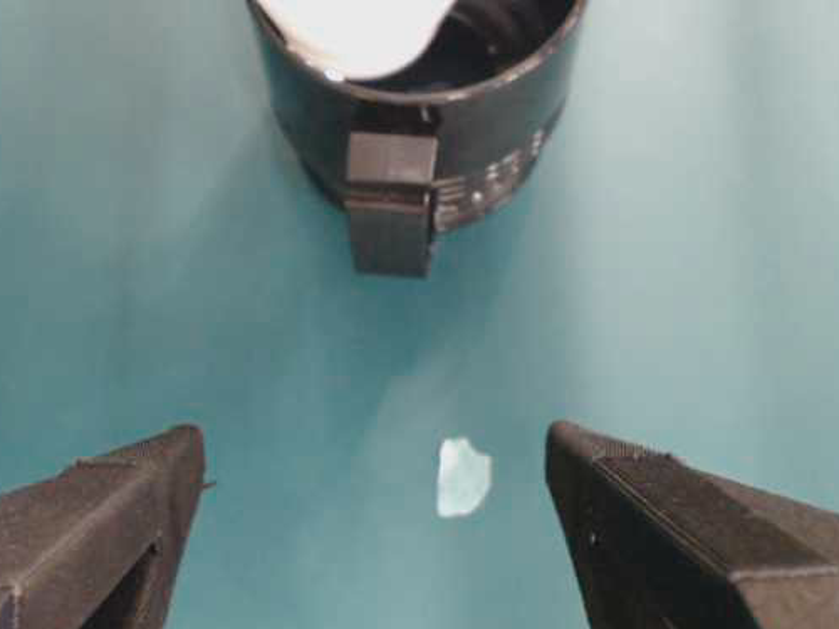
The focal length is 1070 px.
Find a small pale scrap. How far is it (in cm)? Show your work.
Position in the image: (465, 470)
Opposite edges: (465, 438), (465, 515)
Size in pixels = 515 - 438 = 77 px
True size ≈ 1.8 cm
Distance from the camera = focal length * true size / size in pixels = 1070 * 1.8 / 77 = 25.0 cm
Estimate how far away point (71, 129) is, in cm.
27.1
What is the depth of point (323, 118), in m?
0.217
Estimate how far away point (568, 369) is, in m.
0.250
